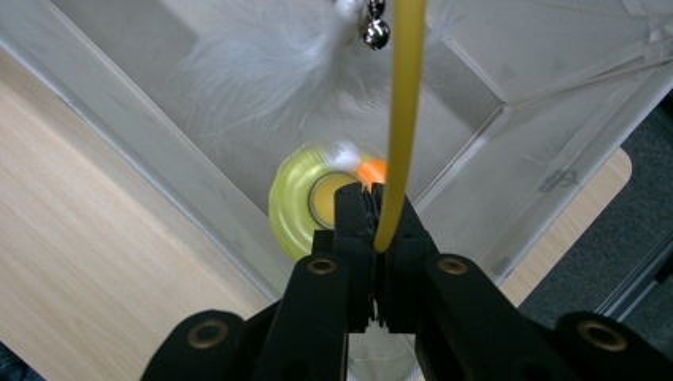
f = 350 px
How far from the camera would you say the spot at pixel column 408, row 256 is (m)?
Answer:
approx. 0.080m
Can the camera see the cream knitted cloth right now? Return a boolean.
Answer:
false
